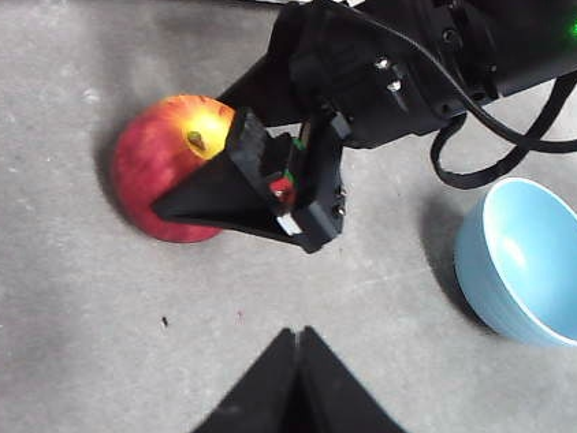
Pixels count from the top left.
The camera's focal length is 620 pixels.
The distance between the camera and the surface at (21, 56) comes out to 0.347 m.
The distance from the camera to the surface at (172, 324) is 0.325 m.
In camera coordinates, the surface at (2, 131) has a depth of 0.323 m.
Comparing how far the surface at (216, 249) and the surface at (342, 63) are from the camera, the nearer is the surface at (342, 63).
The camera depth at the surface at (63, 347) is 0.293 m.
